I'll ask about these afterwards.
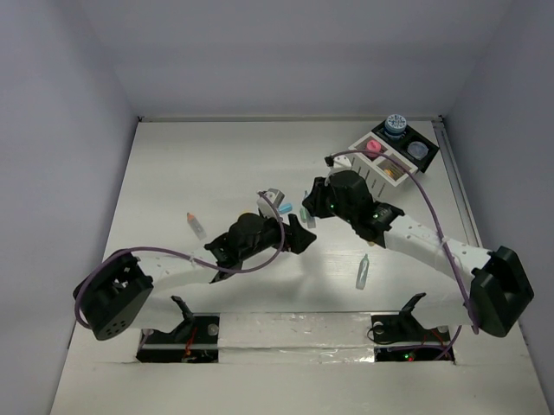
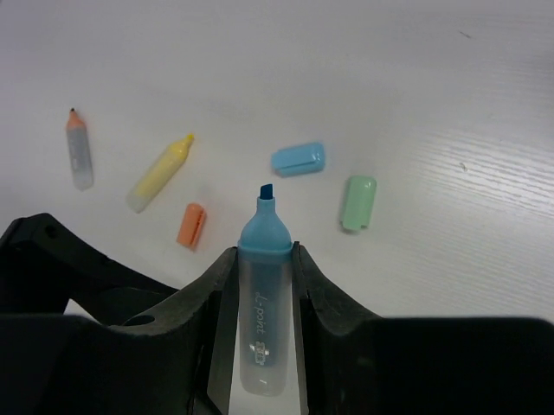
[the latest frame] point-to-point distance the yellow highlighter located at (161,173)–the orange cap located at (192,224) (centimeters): 7
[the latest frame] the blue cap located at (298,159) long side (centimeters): 5
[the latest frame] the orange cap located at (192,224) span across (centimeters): 2
